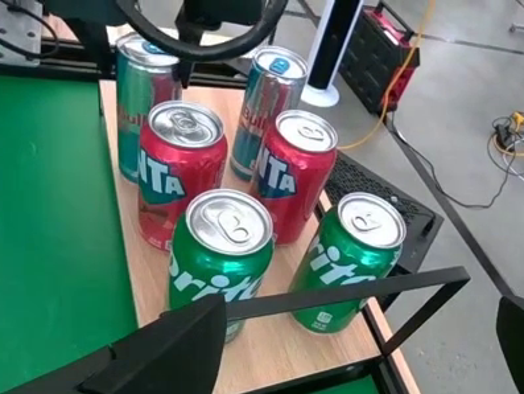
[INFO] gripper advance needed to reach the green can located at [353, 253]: 7.1 in.
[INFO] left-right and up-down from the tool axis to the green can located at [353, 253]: Right 0.3 in; down 2.3 in.
